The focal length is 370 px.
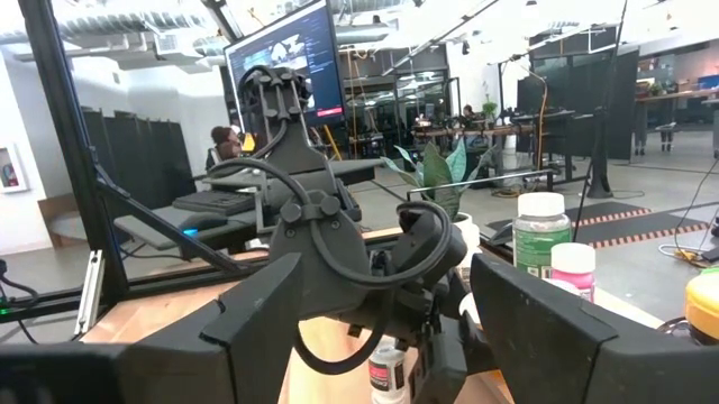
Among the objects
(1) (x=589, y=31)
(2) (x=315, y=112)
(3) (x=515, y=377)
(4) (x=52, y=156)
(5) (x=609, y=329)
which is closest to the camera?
(5) (x=609, y=329)

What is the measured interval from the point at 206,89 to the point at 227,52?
3744 millimetres

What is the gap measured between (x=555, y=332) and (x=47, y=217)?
5329 mm

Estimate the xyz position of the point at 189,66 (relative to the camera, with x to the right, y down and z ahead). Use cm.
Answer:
(-214.9, -175.9, 460.4)

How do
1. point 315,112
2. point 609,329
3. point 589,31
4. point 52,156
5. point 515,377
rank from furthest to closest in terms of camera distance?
point 589,31 → point 52,156 → point 315,112 → point 515,377 → point 609,329

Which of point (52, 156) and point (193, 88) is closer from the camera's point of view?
point (52, 156)

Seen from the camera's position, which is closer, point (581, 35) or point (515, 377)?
point (515, 377)

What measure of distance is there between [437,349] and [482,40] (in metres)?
5.307

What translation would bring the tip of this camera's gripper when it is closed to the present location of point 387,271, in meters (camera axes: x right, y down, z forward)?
(0.012, 0.032, 0.166)

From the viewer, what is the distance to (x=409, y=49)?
15.829 ft

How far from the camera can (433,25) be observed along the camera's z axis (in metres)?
4.706

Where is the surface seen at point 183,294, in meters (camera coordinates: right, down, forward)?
(-0.334, 0.174, 0.693)

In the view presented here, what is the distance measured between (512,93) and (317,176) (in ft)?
15.922

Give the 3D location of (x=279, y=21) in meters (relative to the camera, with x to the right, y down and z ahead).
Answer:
(-0.253, -0.592, 1.168)

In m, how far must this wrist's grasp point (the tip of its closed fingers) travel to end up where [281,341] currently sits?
0.040

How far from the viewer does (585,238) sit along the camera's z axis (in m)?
2.789

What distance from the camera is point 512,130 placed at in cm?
412.9

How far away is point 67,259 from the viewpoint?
363.6 centimetres

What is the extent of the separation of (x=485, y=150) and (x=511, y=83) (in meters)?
0.975

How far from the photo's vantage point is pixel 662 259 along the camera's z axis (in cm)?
228.9

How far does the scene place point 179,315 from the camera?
1.990 ft

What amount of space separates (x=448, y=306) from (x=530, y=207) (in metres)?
0.180

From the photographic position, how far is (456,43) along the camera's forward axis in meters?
4.810

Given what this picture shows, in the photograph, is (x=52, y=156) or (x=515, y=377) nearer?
(x=515, y=377)

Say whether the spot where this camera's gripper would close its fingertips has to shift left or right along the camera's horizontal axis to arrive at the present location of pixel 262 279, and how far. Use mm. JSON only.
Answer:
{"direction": "left", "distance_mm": 32}

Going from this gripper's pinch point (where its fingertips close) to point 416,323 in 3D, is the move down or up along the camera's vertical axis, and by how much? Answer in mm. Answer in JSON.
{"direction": "down", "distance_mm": 75}

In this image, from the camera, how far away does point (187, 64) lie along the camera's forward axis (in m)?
4.586
